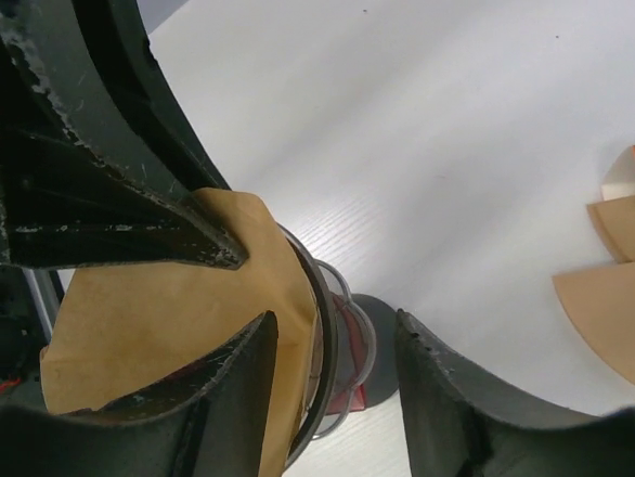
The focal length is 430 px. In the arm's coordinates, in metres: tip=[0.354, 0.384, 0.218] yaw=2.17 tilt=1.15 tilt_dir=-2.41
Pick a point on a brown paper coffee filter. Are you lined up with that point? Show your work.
Brown paper coffee filter: pixel (133, 324)
Going straight down, the gripper lands at: (336, 321)
Error right in the image ≈ -0.078 m
Error up in the image ≈ 0.000 m
Image right, in the arm's axes = (cos(yaw), sin(yaw)) = (cos(2.17), sin(2.17)) = (-0.564, 0.826)
Image up, in the arm's axes = (-sin(yaw), cos(yaw)) = (-0.826, -0.564)
Move = error right × image right + error up × image up = -0.078 × (-0.564, 0.826) + 0.000 × (-0.826, -0.564) = (0.044, -0.064) m
New position = tip + move = (0.354, 0.384) + (0.044, -0.064) = (0.398, 0.320) m
Length of the move = √(0.044² + (-0.064)²) = 0.078 m
Lined up (within 0.02 m)? 0.078 ≥ 0.02, so no
